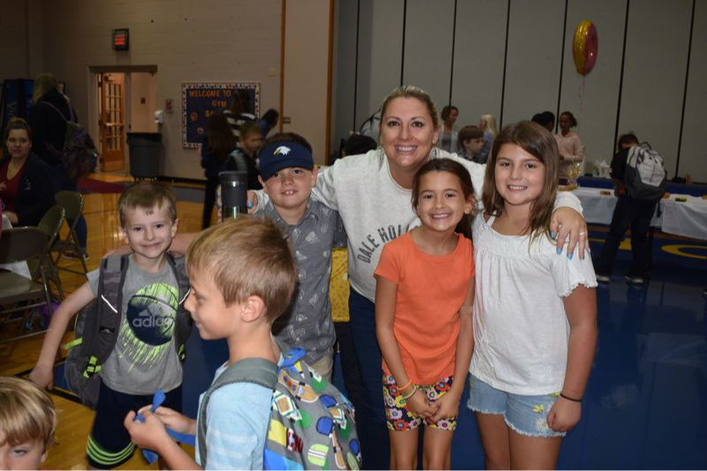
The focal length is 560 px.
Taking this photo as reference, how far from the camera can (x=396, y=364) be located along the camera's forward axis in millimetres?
1908

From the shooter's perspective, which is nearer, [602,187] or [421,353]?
[421,353]

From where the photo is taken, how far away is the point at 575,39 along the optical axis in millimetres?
8266

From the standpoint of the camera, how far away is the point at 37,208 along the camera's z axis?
440 cm

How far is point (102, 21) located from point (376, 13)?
7.40 metres

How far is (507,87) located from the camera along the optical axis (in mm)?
10922

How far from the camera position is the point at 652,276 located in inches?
269

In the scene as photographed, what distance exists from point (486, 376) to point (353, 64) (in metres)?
11.1

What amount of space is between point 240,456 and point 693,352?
14.6 feet

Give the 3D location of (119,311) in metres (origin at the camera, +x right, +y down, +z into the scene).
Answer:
(-0.84, 0.27, 2.03)

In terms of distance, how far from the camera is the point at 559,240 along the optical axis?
5.43 feet

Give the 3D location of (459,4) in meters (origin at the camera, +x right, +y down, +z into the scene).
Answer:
(2.11, -4.58, 11.13)

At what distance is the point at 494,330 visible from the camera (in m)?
1.80

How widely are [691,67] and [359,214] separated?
9991 mm

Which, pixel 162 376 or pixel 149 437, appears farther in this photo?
pixel 162 376

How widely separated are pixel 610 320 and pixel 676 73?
22.4ft

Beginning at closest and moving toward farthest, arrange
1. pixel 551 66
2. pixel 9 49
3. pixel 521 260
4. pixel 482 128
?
1. pixel 521 260
2. pixel 482 128
3. pixel 551 66
4. pixel 9 49

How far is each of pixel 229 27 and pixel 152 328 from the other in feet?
38.8

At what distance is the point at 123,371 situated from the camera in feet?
6.79

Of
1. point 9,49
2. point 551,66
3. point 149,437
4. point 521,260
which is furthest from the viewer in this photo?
point 9,49

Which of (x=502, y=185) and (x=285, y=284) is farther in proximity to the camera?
(x=502, y=185)

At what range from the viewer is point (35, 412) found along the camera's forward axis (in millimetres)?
1317

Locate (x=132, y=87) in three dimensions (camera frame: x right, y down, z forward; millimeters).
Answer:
(-5800, -3890, 14695)
